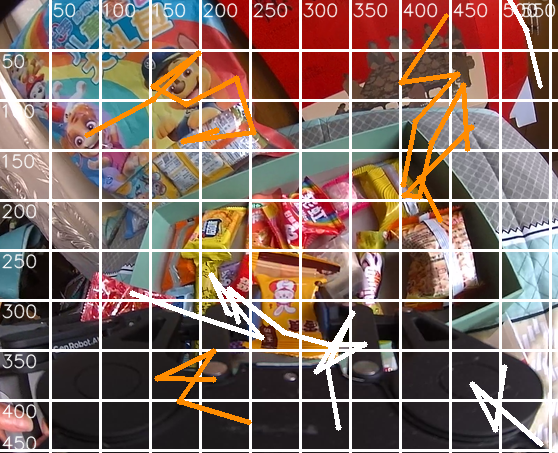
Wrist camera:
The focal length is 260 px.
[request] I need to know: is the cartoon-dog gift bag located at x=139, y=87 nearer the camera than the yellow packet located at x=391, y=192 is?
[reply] No.
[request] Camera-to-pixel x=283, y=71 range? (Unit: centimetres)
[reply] 34.0cm.
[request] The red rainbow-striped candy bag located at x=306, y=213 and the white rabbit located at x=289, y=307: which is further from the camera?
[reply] The red rainbow-striped candy bag.
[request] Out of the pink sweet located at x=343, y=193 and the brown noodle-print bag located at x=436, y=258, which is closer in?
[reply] The brown noodle-print bag.
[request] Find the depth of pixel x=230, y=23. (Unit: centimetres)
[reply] 28.7cm.
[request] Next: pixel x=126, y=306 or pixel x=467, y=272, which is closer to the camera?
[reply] Pixel x=467, y=272.
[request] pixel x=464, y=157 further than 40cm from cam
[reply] No.
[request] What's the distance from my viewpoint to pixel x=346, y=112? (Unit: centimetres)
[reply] 39.7cm.
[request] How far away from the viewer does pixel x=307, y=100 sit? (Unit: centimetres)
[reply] 38.1cm.
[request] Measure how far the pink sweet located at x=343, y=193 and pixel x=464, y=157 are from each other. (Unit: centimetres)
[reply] 17.9cm.
